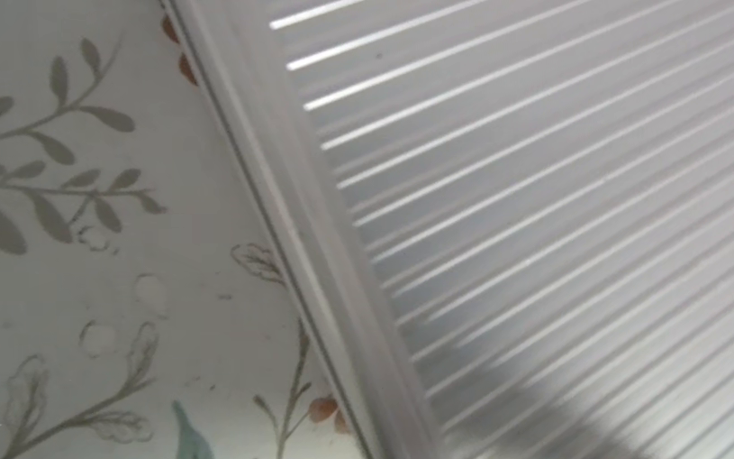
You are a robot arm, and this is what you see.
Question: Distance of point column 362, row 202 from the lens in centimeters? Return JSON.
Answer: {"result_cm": 7.5}

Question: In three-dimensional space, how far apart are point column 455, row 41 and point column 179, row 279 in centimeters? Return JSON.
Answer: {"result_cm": 8.2}

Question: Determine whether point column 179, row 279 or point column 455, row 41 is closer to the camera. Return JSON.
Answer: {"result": "point column 455, row 41"}

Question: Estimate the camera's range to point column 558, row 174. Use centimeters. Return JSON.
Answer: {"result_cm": 8.1}

